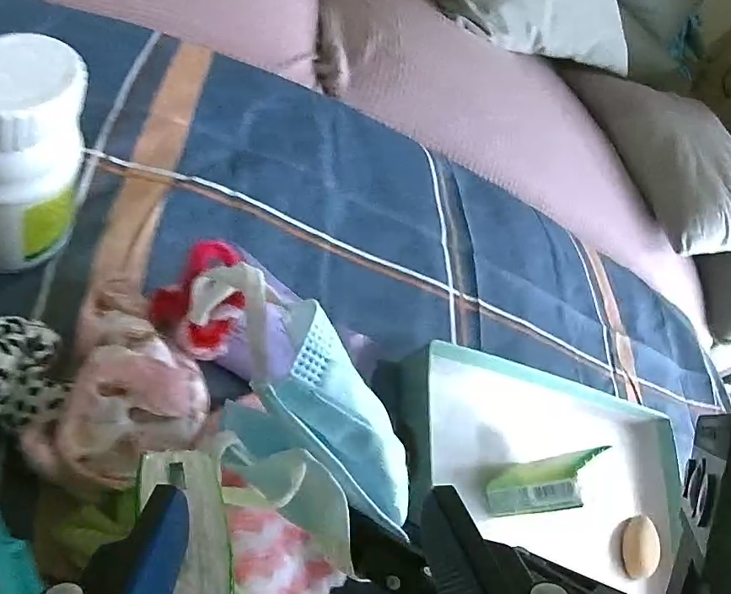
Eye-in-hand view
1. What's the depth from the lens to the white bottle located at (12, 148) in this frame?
0.141 m
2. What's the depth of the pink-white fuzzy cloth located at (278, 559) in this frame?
0.179 m
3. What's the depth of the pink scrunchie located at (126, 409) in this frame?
0.164 m
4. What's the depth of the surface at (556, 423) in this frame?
0.341 m
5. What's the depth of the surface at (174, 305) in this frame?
0.192 m
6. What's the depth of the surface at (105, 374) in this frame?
0.154 m
